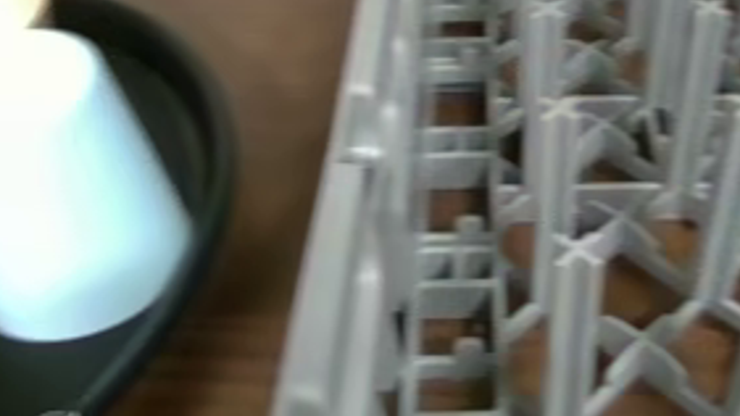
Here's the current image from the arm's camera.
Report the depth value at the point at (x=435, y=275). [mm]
~298 mm

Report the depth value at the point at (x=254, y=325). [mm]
~308 mm

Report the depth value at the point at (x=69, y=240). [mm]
~286 mm

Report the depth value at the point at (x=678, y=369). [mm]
~254 mm

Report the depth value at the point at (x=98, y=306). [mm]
~304 mm

